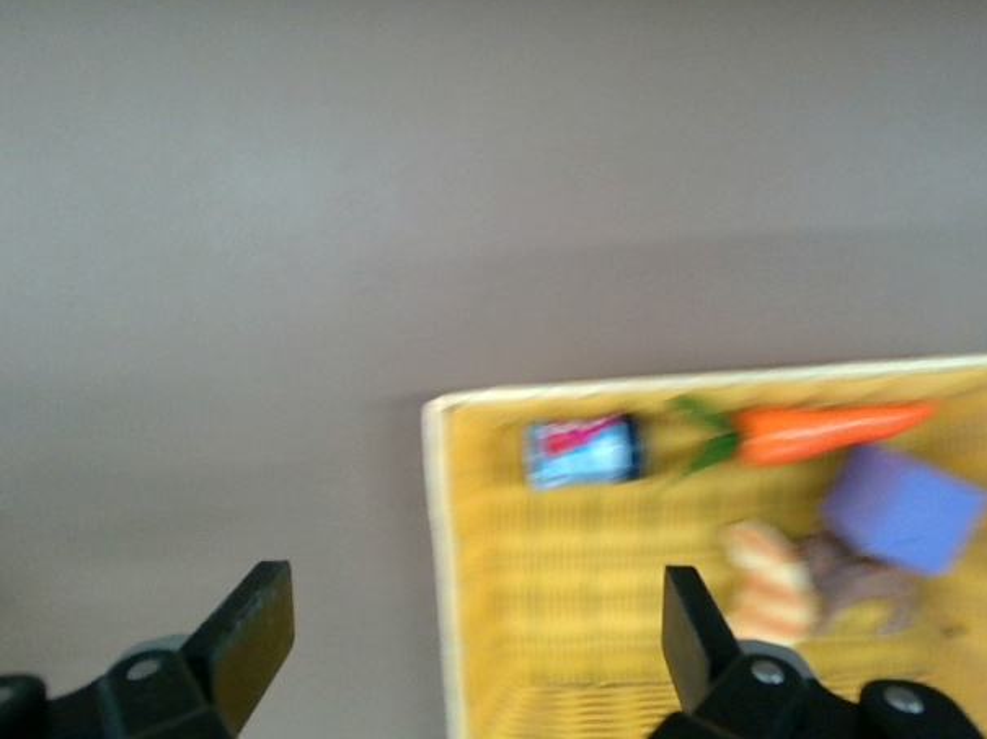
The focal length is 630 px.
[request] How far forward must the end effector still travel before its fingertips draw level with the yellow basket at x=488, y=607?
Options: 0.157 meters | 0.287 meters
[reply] 0.287 meters
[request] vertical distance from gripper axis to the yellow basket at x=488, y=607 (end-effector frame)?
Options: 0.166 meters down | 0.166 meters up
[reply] 0.166 meters down
